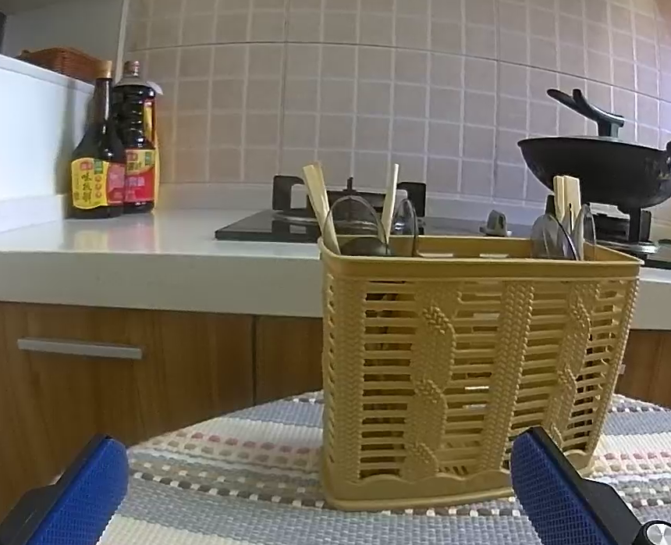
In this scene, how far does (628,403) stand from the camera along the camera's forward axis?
1.168 ft

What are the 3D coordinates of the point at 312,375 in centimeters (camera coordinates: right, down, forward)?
(-2.0, 9.1, 42.1)

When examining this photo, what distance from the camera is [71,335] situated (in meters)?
0.411

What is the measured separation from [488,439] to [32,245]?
1.472 feet

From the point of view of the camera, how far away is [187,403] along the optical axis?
16.87 inches

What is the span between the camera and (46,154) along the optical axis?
0.669 metres

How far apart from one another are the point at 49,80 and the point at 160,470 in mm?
682

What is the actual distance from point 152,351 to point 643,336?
0.492m

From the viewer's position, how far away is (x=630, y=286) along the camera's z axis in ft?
0.790

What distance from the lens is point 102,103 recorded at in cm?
71.0

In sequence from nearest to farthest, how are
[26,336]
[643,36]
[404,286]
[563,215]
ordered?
1. [404,286]
2. [563,215]
3. [26,336]
4. [643,36]

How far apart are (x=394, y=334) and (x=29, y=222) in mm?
640

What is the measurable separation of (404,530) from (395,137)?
33.31 inches

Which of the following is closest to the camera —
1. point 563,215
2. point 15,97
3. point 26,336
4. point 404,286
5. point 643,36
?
point 404,286

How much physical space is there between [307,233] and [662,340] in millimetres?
410

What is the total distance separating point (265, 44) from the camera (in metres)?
0.921

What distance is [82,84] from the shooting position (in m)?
0.752

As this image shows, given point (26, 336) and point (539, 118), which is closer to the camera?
point (26, 336)

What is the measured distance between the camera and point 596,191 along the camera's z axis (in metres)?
0.654

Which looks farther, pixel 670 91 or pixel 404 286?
pixel 670 91

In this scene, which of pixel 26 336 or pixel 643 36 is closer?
pixel 26 336

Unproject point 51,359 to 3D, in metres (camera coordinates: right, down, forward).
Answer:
(-0.287, 0.084, 0.418)

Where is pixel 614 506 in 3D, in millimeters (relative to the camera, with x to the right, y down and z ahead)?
(52, 42, 70)
